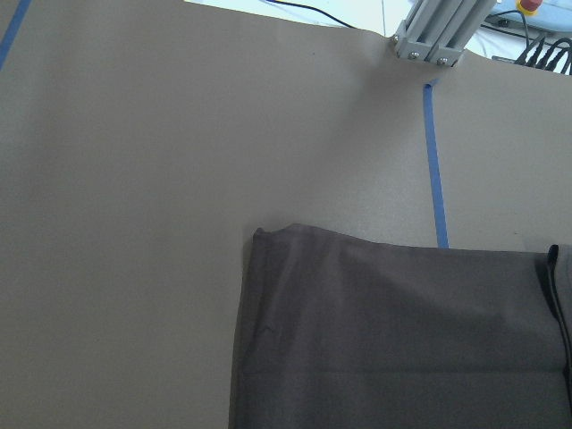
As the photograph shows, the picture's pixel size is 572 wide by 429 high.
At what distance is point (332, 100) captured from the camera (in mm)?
403

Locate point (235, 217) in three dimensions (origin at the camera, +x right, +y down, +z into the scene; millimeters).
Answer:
(-41, 1, 336)

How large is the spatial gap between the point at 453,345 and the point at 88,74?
0.381 m

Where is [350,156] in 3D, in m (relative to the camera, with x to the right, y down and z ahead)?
(0.059, -0.055, 0.380)

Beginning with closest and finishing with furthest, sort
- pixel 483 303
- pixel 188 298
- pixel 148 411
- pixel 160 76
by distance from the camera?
pixel 148 411, pixel 188 298, pixel 483 303, pixel 160 76

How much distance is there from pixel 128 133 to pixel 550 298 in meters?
0.387

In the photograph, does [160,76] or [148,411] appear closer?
[148,411]

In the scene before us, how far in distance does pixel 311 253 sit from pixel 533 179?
0.803 feet

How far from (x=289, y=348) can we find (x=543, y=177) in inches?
12.16

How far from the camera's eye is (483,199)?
15.28 inches

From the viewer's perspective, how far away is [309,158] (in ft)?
1.219

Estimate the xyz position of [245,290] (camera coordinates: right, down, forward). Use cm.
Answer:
(-3.1, 5.6, 31.3)

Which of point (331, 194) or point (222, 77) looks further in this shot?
point (222, 77)

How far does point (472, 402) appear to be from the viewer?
30.9cm

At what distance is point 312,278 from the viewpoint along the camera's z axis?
0.326 m

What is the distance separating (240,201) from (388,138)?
15.8 cm

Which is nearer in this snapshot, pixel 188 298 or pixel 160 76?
pixel 188 298

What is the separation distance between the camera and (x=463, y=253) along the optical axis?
1.184 ft

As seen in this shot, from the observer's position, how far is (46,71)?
35.9 cm

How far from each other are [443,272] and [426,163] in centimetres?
10.7

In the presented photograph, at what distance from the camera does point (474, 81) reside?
449mm

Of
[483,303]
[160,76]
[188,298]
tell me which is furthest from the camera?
[160,76]

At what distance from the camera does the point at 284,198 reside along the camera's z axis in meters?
0.351
